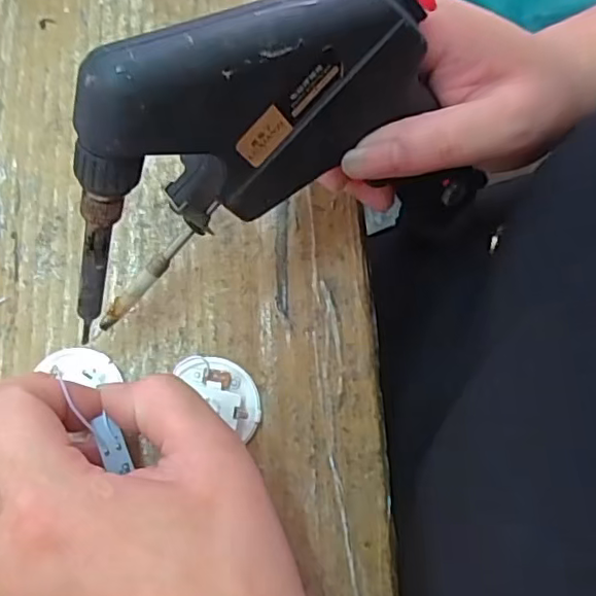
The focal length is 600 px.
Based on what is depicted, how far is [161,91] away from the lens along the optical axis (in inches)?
5.96

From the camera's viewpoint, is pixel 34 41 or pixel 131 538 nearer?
pixel 131 538

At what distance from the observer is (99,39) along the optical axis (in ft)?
0.901

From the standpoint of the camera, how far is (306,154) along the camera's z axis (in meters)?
0.201

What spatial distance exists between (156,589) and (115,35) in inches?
9.45

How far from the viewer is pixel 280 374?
0.810 ft

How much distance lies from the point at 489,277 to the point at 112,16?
8.24 inches

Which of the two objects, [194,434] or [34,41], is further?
[34,41]

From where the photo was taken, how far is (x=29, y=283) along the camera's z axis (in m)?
0.241

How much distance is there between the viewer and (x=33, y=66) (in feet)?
0.873

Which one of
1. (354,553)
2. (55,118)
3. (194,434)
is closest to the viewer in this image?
(194,434)

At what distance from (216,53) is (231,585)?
13.9 cm

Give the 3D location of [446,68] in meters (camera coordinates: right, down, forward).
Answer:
(0.051, -0.081, 0.222)

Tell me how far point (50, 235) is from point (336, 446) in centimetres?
14.8

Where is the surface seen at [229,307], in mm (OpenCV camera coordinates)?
(-30, 4, 251)

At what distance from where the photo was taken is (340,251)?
0.264m

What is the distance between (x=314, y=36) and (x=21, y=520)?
152 mm

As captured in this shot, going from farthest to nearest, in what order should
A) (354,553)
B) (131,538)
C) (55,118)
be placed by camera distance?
1. (55,118)
2. (354,553)
3. (131,538)

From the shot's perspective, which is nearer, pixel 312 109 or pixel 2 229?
pixel 312 109

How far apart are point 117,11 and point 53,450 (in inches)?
8.45

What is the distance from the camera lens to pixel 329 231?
0.266 m

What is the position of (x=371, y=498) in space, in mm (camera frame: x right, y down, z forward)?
(27, 78, 240)

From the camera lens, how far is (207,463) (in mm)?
173
